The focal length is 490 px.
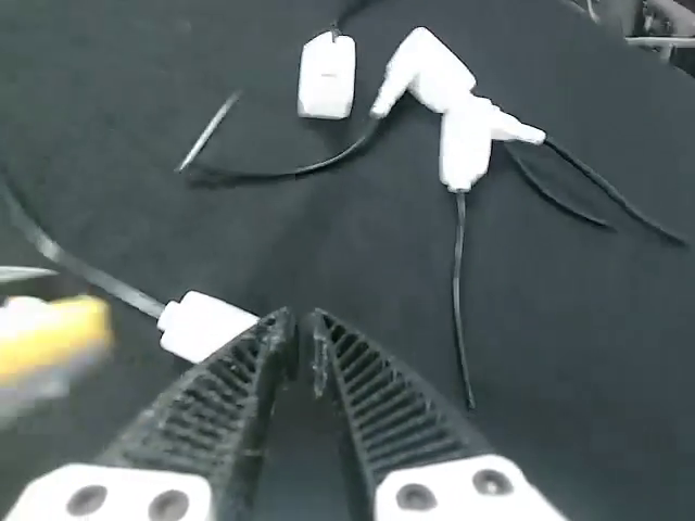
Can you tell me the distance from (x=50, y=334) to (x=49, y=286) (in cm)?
3.8

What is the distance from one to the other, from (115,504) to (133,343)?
200mm

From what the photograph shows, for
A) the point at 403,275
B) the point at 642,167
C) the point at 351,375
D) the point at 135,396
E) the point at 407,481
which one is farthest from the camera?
the point at 642,167

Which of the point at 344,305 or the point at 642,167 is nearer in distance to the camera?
the point at 344,305

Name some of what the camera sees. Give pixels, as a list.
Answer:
- thin cable [457,294]

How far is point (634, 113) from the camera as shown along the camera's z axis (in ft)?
1.146

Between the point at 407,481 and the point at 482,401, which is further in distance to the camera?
the point at 482,401

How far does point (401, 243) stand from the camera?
0.293 metres

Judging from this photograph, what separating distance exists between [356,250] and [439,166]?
8.0cm

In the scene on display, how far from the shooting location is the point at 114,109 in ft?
0.963

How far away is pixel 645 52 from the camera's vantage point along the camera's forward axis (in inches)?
14.54

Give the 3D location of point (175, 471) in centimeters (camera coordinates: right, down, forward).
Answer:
(-2.6, 3.5, 7.9)

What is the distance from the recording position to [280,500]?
0.789ft

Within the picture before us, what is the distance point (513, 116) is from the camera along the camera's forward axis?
0.334m

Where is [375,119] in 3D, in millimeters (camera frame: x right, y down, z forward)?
(21, -85, 314)

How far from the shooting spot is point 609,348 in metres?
0.290

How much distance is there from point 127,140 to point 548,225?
0.853 ft

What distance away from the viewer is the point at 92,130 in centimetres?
28.7
